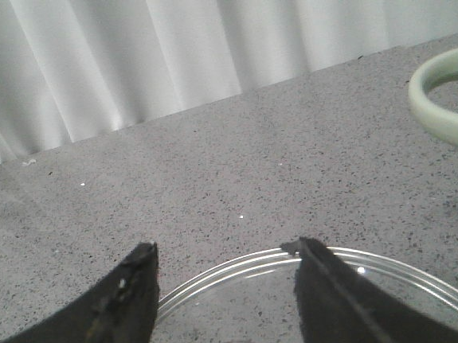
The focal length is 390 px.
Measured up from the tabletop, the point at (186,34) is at 10.2 cm.
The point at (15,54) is 15.1 cm above the tabletop.
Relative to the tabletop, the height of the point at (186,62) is 6.7 cm.
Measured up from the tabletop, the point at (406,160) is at 0.0 cm.
